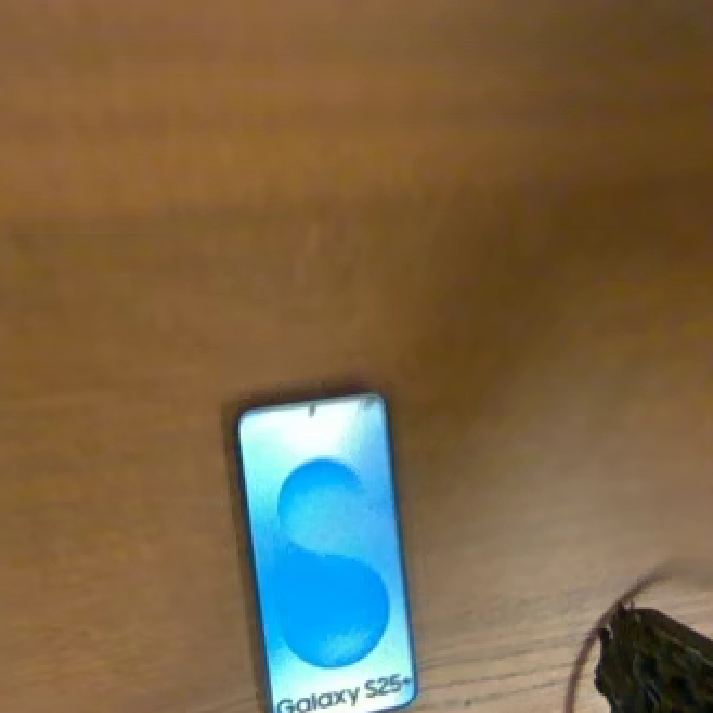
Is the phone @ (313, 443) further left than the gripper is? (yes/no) No
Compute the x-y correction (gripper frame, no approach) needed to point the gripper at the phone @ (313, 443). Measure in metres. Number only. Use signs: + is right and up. [0.010, -0.098]
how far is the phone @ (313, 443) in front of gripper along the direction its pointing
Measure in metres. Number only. 0.221
